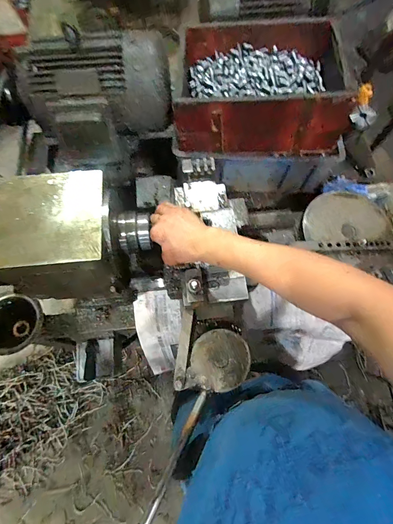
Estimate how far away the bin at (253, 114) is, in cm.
65.7
